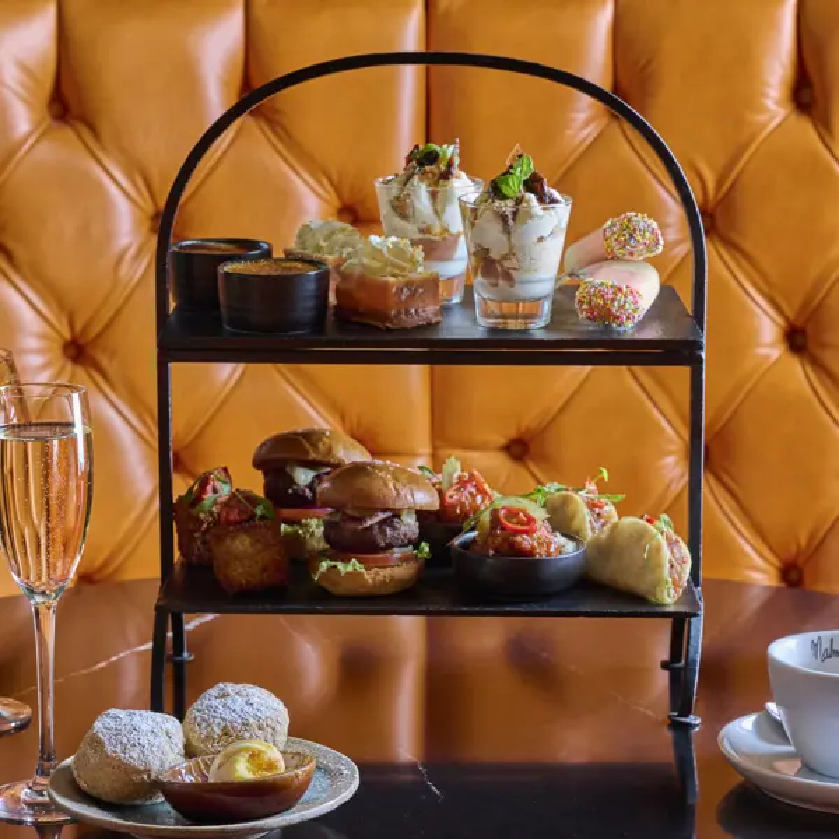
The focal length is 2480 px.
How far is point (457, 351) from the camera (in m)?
1.42
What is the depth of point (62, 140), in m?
1.90
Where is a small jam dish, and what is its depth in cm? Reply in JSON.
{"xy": [237, 792], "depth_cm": 122.9}
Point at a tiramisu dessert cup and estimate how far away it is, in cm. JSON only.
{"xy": [515, 245], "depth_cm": 140.6}
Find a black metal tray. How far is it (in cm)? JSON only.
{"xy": [410, 600], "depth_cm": 143.7}
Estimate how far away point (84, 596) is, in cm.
167.3
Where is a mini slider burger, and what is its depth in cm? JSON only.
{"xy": [372, 529], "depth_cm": 144.5}
